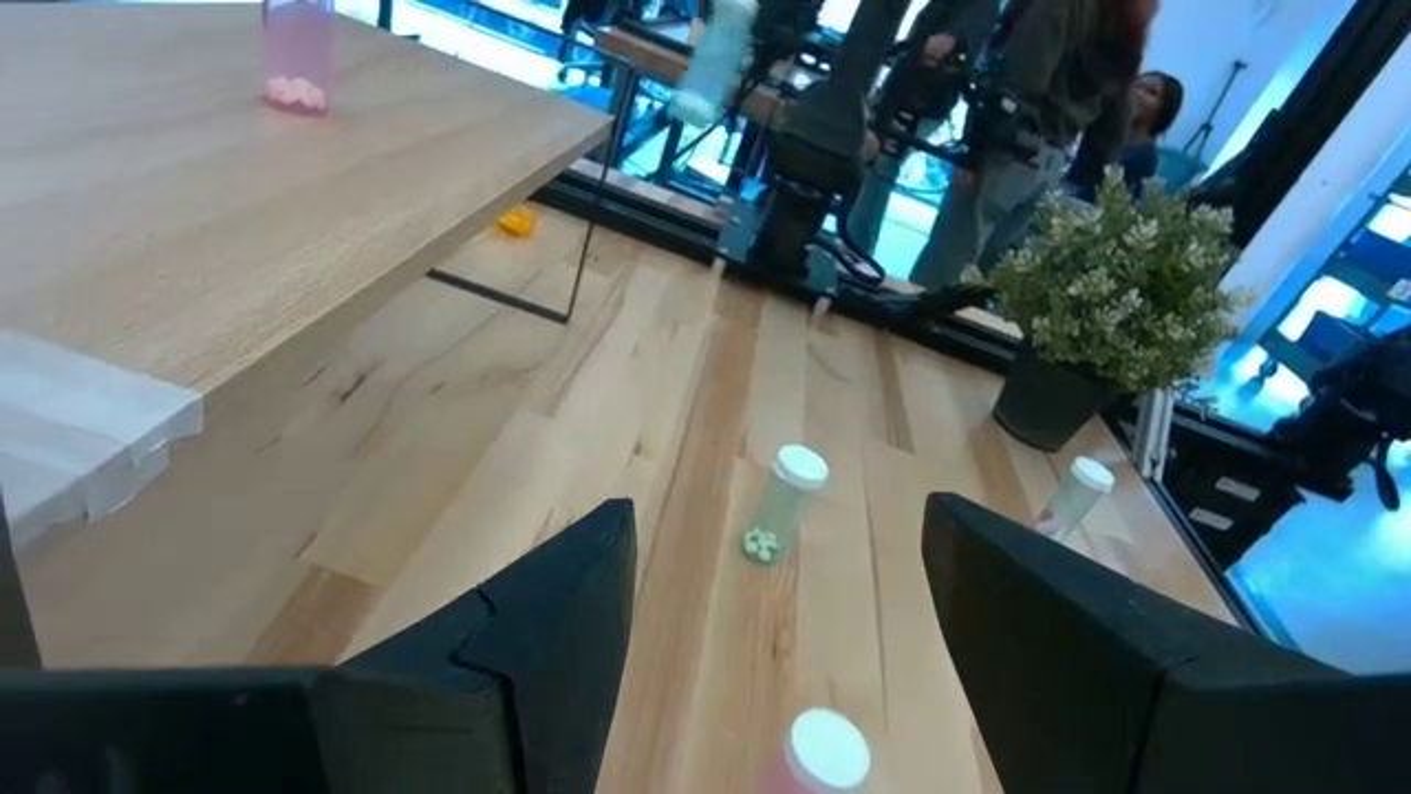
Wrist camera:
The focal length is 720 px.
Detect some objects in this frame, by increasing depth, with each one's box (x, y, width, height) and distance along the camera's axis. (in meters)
- small wooden table: [0, 4, 608, 455], 0.183 m
- clear pill bottle: [262, 0, 73, 117], 0.257 m
- clear pill bottle: [741, 446, 88, 119], 0.348 m
- clear pill bottle: [1034, 457, 82, 83], 0.459 m
- potted plant: [990, 170, 249, 282], 0.500 m
- yellow object: [498, 205, 40, 31], 0.624 m

